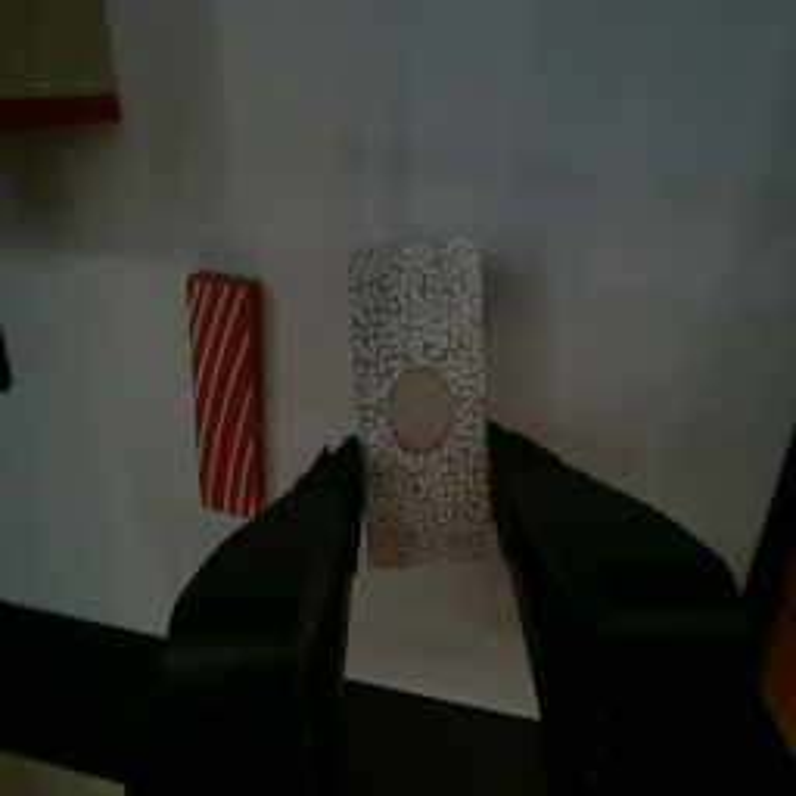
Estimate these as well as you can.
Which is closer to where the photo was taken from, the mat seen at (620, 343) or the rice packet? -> rice packet
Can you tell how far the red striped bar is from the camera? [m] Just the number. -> 0.196
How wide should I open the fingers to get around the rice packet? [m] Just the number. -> 0.034
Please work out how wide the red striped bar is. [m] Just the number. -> 0.028
